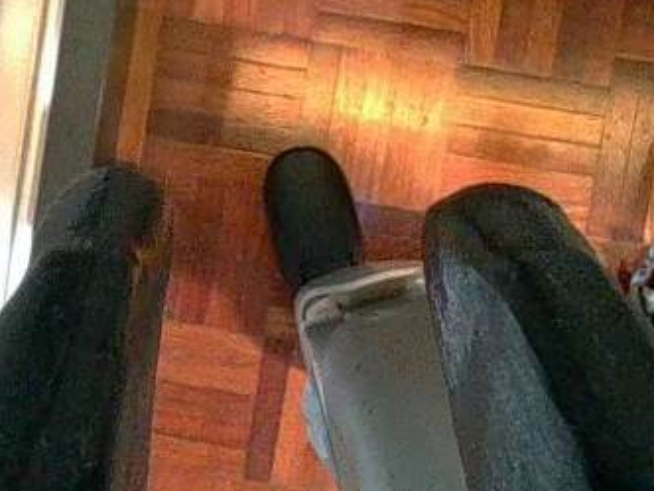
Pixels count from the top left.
depth of point x=536, y=371
Answer in millimeters.

about 72 mm

From where this photo was taken, how far away is point x=329, y=4 in millimeters?

about 628 mm

Give me the direct distance from point x=308, y=206 to point x=245, y=225. Answer in millimeters.

about 60 mm

Could you estimate how far point x=308, y=206 is from the camera in millimeters?

about 621 mm

Range to point x=298, y=140 in millimeters?

about 641 mm

point x=355, y=200 further than 500 mm from cam
Write 1 for yes and 0 for no.

1

